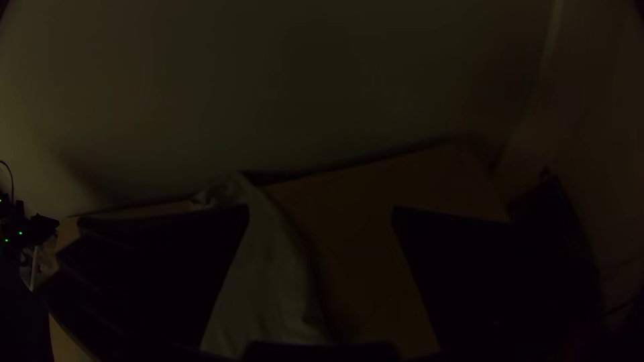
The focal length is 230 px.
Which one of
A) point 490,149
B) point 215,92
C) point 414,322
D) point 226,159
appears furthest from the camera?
point 490,149

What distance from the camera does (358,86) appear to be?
298mm

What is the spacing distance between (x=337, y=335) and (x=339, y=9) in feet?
1.220

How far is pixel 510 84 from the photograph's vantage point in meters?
0.336

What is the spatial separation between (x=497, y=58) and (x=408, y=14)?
0.685ft

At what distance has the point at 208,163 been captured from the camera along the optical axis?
34.8 centimetres

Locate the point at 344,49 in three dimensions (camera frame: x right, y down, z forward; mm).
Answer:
(28, -124, 256)

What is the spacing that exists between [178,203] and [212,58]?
0.288 meters

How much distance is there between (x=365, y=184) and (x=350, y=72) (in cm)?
16.5

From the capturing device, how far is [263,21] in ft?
0.703

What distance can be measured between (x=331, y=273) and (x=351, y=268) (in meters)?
0.027

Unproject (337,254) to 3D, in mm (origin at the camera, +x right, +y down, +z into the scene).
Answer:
(22, 131, 277)

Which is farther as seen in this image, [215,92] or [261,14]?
[215,92]

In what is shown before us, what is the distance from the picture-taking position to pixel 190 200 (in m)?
0.368

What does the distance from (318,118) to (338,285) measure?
22.7cm

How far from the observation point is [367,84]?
11.71 inches

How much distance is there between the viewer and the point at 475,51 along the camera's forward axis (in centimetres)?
27.5

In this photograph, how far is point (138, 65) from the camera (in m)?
0.205

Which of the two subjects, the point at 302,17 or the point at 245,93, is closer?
the point at 302,17

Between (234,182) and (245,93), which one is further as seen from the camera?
(234,182)

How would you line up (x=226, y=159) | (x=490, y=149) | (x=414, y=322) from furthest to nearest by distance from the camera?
(x=490, y=149) → (x=226, y=159) → (x=414, y=322)

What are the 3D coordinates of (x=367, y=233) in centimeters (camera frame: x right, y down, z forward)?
(6.2, 10.7, 29.0)

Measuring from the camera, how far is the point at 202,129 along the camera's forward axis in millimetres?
300
